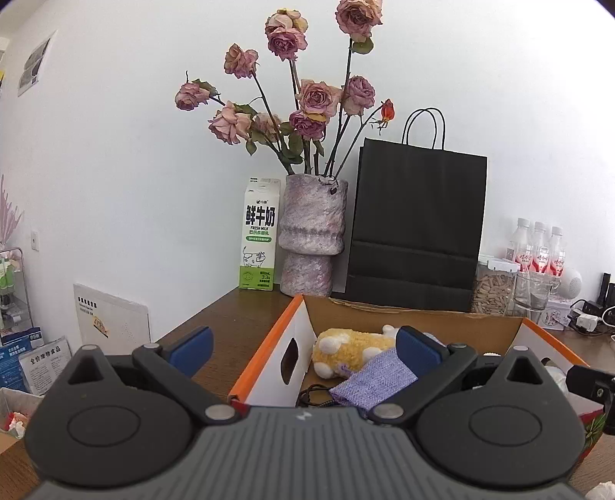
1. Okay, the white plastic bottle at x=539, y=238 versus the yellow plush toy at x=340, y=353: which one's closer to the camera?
the yellow plush toy
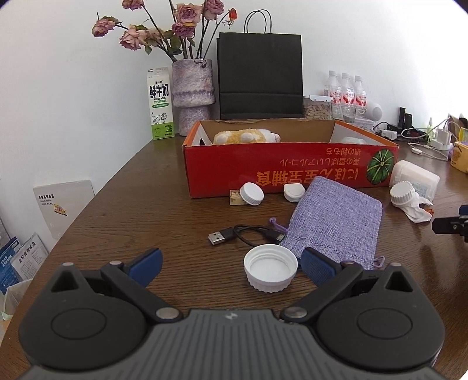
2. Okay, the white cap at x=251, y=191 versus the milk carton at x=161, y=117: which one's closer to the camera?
the white cap
